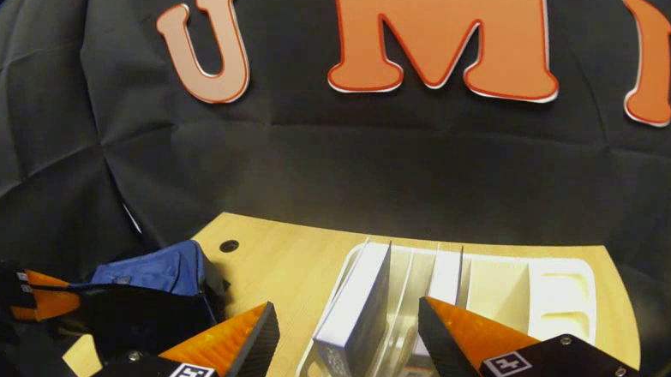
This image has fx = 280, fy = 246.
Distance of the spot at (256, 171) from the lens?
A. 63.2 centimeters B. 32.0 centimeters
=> A.
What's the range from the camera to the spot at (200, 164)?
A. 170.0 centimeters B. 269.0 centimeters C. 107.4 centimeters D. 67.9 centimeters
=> D.
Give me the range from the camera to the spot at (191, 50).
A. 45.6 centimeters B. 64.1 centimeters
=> A.
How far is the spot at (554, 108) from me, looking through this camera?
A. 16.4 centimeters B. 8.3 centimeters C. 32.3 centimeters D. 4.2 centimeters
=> C.
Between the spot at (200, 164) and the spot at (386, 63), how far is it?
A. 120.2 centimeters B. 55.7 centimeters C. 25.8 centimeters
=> B.
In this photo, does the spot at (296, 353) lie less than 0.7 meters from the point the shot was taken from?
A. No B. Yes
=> B.
